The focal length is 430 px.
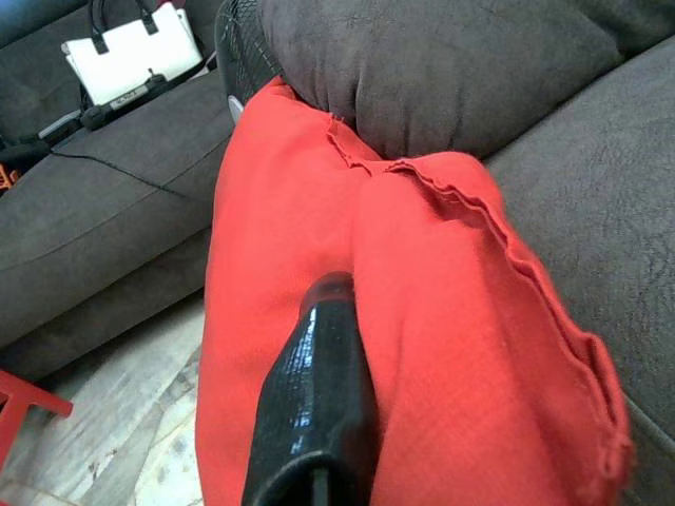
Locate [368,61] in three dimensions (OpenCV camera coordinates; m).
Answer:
(0.017, -0.102, 0.235)

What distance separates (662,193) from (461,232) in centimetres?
14.3

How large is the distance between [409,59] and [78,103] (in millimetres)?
1186

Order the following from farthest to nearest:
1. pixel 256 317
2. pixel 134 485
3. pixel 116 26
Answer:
1. pixel 116 26
2. pixel 134 485
3. pixel 256 317

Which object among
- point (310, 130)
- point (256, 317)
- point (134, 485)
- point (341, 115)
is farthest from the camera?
point (134, 485)

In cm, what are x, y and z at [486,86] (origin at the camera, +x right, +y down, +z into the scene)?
(7.8, -8.4, 22.4)

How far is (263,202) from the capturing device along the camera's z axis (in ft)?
0.557

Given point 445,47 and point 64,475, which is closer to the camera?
point 445,47

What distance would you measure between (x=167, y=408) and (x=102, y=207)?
410mm

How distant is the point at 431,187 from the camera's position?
0.284ft

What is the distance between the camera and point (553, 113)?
9.56 inches

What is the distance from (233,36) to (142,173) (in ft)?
1.170

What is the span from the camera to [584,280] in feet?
0.559

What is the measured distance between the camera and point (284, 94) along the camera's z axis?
31.9cm

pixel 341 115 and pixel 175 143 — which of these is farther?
pixel 175 143

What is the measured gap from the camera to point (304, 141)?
0.685 ft

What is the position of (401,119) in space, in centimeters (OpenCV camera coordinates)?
(3.5, -7.1, 23.7)

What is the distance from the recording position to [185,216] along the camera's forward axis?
2.760 feet

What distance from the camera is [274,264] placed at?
0.128 metres

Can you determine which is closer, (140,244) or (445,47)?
(445,47)

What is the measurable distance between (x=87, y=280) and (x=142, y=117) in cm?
34.8

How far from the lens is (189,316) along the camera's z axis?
1026 mm

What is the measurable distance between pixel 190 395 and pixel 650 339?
0.834 m
